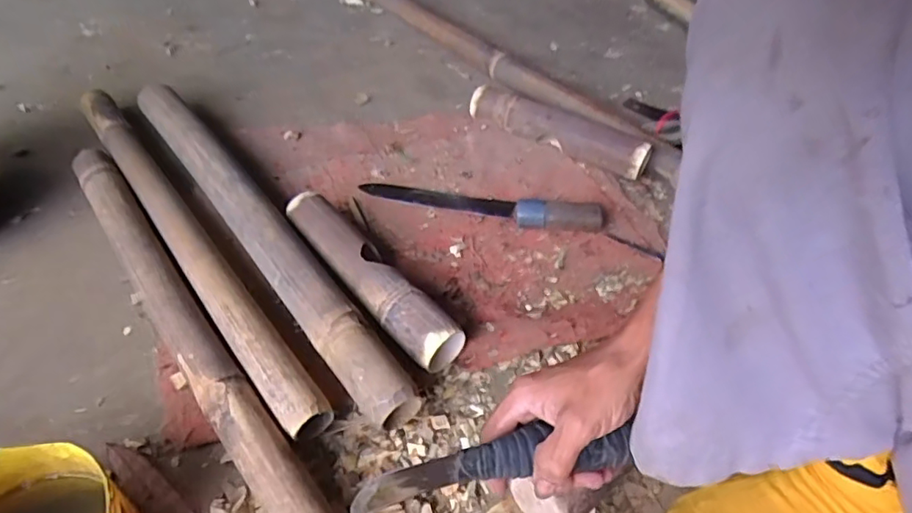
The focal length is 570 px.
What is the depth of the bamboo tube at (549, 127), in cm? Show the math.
Edge pixels: (471, 99), (646, 163)
Physical span parallel to the image plane ≈ 28.2 cm
Apparent span = √((646 − 471)² + (163 − 99)²) = 186 px
Distance from the camera = focal length × physical span ÷ apparent span = 570 × 28.2 ÷ 186 = 86.4 cm
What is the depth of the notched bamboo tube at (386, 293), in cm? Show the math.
Edge pixels: (292, 198), (454, 360)
Physical span parallel to the image plane ≈ 25.7 cm
Apparent span = √((454 − 292)² + (360 − 198)²) = 229 px
Distance from the camera = focal length × physical span ÷ apparent span = 570 × 25.7 ÷ 229 = 64.0 cm
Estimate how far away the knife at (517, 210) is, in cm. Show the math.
Edge pixels: (360, 190), (605, 214)
Physical span parallel to the image plane ≈ 32.7 cm
Apparent span = √((605 − 360)² + (214 − 190)²) = 246 px
Distance from the camera = focal length × physical span ÷ apparent span = 570 × 32.7 ÷ 246 = 75.8 cm
